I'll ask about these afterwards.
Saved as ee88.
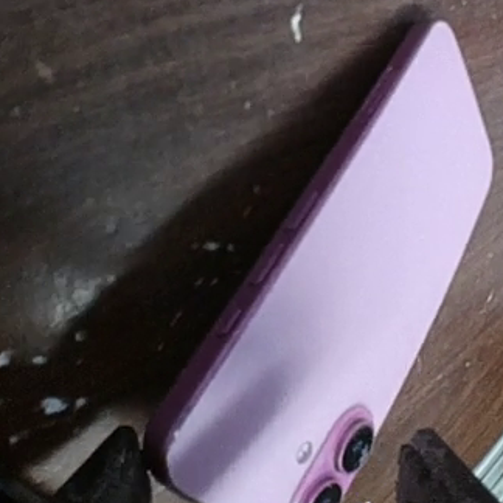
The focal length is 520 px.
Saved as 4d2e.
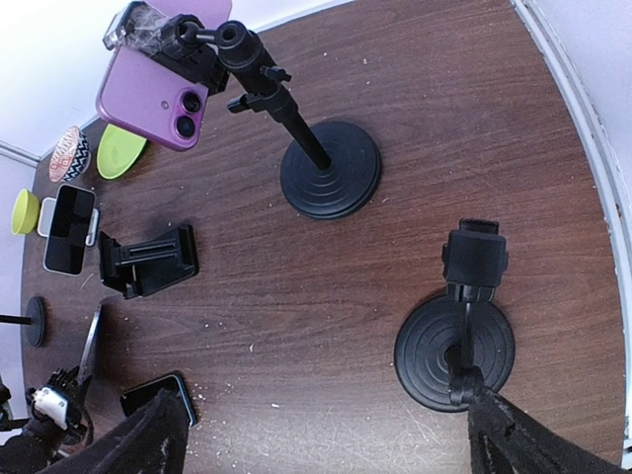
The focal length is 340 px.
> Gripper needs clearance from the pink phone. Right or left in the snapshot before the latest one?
left
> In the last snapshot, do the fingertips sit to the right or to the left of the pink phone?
right
